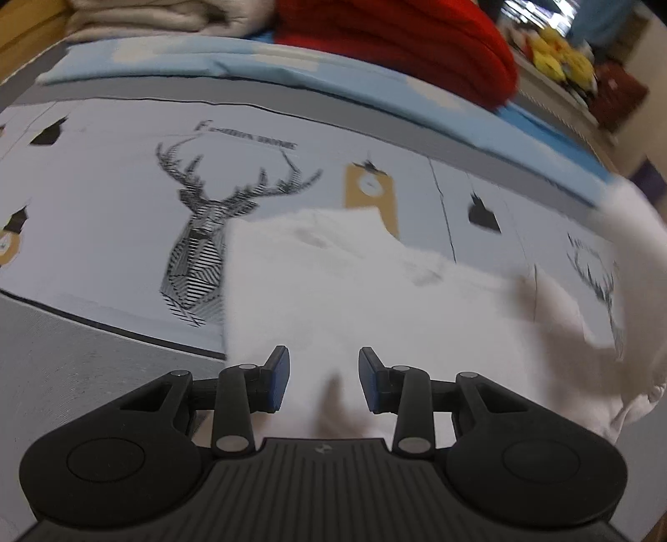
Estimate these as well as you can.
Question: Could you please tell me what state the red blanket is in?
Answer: Folded

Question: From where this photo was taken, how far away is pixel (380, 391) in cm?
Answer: around 10.2 cm

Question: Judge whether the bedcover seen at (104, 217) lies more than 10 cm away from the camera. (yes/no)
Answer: yes

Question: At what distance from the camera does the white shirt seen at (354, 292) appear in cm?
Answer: around 26.3 cm

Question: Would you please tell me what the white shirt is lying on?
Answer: A grey and white deer-print bedspread

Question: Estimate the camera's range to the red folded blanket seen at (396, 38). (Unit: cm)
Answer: around 47.8 cm

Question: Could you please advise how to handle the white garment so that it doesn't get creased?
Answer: Grip it gently by the edges and smooth the fabric flat before folding it.

